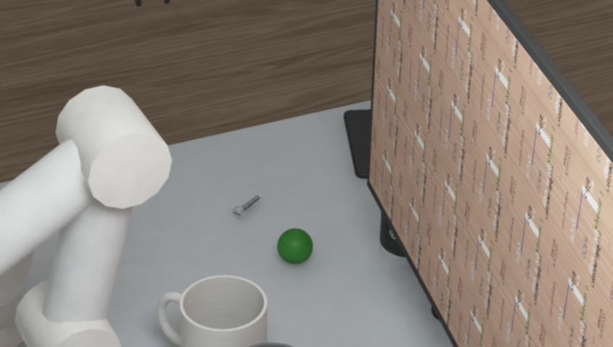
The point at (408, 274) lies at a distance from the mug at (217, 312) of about 0.8 feet.
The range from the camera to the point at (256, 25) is 12.4 feet.
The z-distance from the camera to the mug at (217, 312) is 5.1 feet.
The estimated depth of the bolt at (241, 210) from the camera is 5.8 feet.
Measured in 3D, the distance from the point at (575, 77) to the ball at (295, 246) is 6.7 feet.
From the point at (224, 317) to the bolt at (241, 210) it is 0.7 feet.
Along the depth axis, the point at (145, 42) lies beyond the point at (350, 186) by 6.2 feet.
